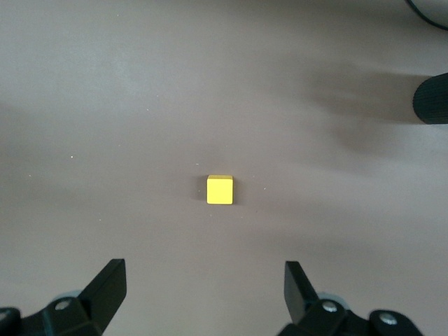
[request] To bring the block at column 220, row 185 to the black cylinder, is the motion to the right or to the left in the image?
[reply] right
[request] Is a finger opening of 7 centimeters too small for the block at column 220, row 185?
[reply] no
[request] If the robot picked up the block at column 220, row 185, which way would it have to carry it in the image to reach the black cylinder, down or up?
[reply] up
